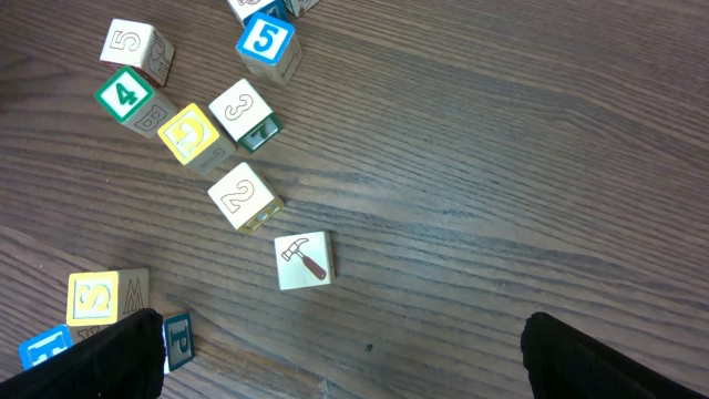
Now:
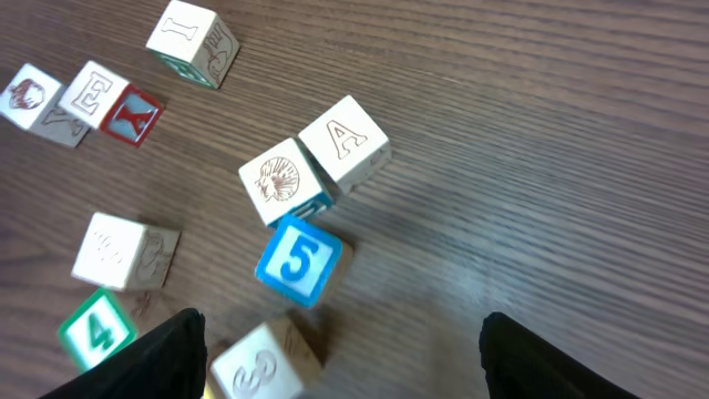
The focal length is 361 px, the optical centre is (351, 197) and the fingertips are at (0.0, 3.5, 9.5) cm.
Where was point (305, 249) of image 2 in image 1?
[269, 32]
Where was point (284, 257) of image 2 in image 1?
[255, 37]
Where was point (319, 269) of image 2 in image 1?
[279, 43]
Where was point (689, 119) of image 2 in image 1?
out of view
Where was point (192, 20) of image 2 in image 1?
out of view
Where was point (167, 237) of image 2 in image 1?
[167, 47]
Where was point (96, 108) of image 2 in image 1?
out of view
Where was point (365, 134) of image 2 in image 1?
out of view
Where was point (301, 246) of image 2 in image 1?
[267, 30]
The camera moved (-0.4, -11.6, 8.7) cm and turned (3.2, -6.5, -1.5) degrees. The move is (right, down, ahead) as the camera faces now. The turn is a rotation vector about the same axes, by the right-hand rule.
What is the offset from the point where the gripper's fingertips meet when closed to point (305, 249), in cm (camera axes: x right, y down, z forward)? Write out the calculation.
In image 1: (269, 32)
Lens distortion: small
Without the rotation = (269, 32) rotated by (-3.2, 6.5, 1.5) degrees = (316, 57)
Parallax in y = 57 − 249 = -192 px
Pixels from centre = 57 − 197 = -140 px
Depth = (focal length × move down − pixels from centre × move ahead) ÷ parallax = (361 × (-11.6) − (-140) × 8.7) ÷ (-192) = (-4187.6 − (-1218)) ÷ (-192) = -2969.6 ÷ (-192) = 15.5 cm
Right of the camera = (x − centre x) × depth ÷ focal length = (305 − 351) × 15.5 ÷ 361 = -2.0 cm
Down from the camera = (y − centre y) × depth ÷ focal length = (249 − 197) × 15.5 ÷ 361 = 2.2 cm
Offset = (right, down, depth) − fingertips = (-2.0, 2.2, 15.5) − (0.0, 3.5, 9.5) = (-2.0, -1.3, 6.0) cm
Would closing now pinch that exact spot? no
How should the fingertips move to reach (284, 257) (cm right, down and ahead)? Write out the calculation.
In image 1: (255, 37)
Lens distortion: small
Without the rotation = (255, 37) rotated by (-3.2, 6.5, 1.5) degrees = (303, 62)
Parallax in y = 62 − 257 = -195 px
Pixels from centre = 62 − 197 = -135 px
Depth = (focal length × move down − pixels from centre × move ahead) ÷ parallax = (361 × (-11.6) − (-135) × 8.7) ÷ (-195) = (-4187.6 − (-1174.5)) ÷ (-195) = -3013.1 ÷ (-195) = 15.5 cm
Right of the camera = (x − centre x) × depth ÷ focal length = (284 − 351) × 15.5 ÷ 361 = -2.9 cm
Down from the camera = (y − centre y) × depth ÷ focal length = (257 − 197) × 15.5 ÷ 361 = 2.6 cm
Offset = (right, down, depth) − fingertips = (-2.9, 2.6, 15.5) − (0.0, 3.5, 9.5) = (-2.9, -0.9, 6.0) cm
Would closing now pinch that exact spot? no
